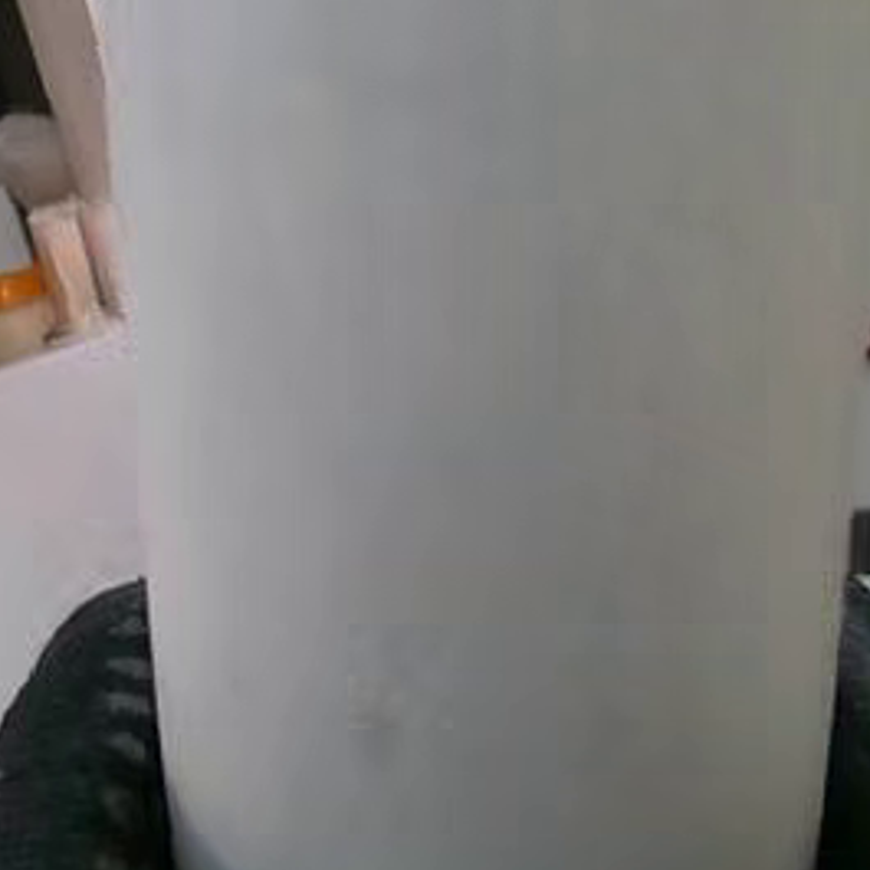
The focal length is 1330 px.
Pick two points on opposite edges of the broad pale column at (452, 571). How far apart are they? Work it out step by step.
Actual span ≈ 3.2 cm
Edge pixels: (152, 571), (838, 571)
Span in the image = 838 - 152 = 686 px
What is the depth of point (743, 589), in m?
0.06
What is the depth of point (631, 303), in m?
0.05
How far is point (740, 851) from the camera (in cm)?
6.1
